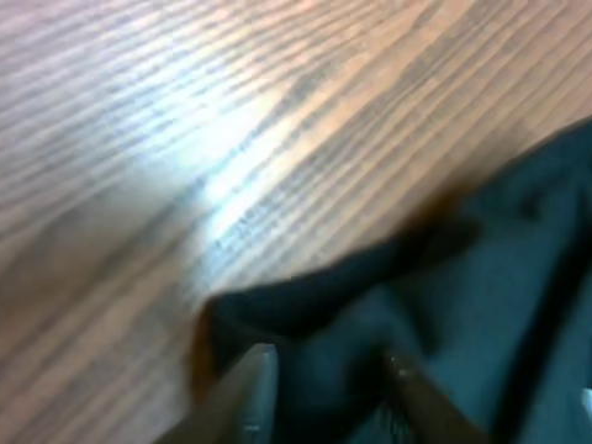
1. Not the pixel distance, the real one: how far is the point at (550,306) from the point at (181,111)?
A: 15 inches B: 10 inches C: 6 inches D: 22 inches
C
2. From this vantage point, how far off is the point at (74,127)?
A: 2 inches B: 3 inches C: 1 inch D: 5 inches
D
3. Depth estimate for the point at (239,17), please.
A: 6 inches B: 4 inches
A
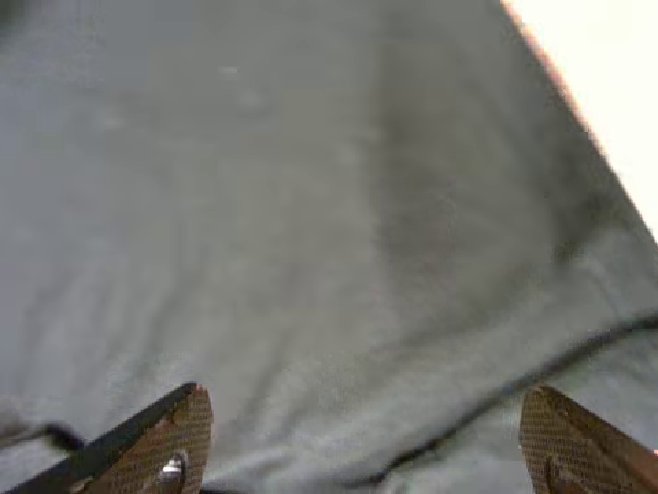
4. Not the pixel distance, the real one: how far is the point at (148,438) from the point at (564,439)?
A: 3 inches B: 5 inches C: 2 inches
A
5. From this vantage point, how far off is the point at (564,439)?
A: 3 inches B: 2 inches C: 5 inches
A
6. Depth estimate for the point at (413,166), please.
A: 3 inches B: 6 inches
B
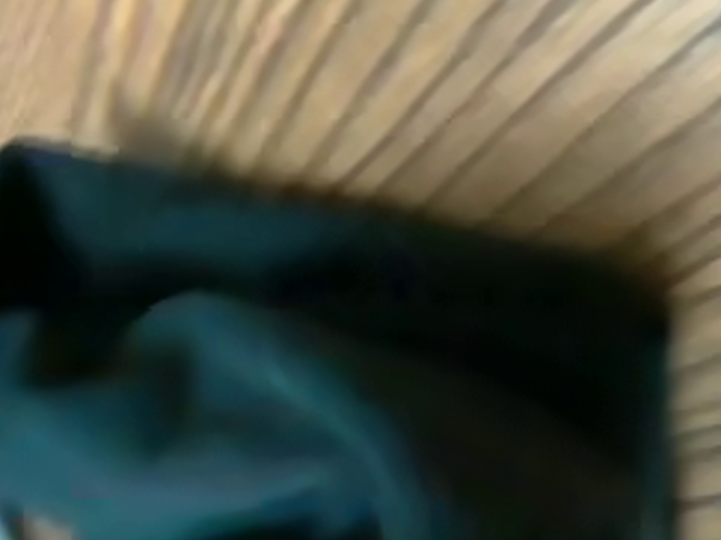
7. Not the pixel distance, the real one: how far is the point at (4,60) from the point at (680,164)?
A: 36 inches B: 8 inches C: 17 inches
B
8. From this vantage point, how far off is the point at (224,197)?
A: 4 inches B: 8 inches
B
9. Depth estimate for the point at (212,99), please.
A: 28 inches B: 12 inches C: 8 inches D: 19 inches
C
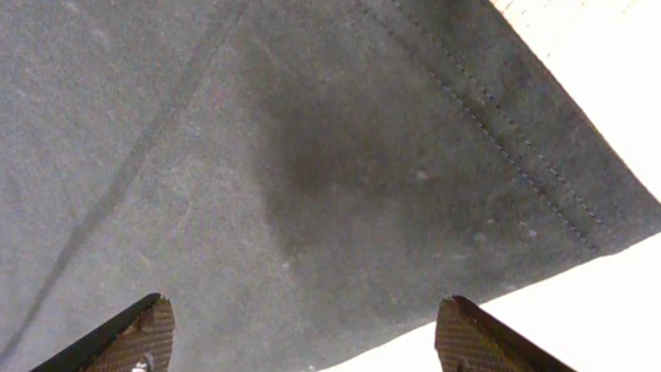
10. Not the pixel distance, the real one: how far is the point at (15,190) from the point at (445,65)?
A: 1 inch B: 7 inches C: 3 inches D: 2 inches
B
11. From this vantage point, how far off is the point at (445,65)?
A: 9 inches B: 5 inches
B
12. Depth estimate for the point at (140,313), please.
A: 2 inches B: 3 inches
B
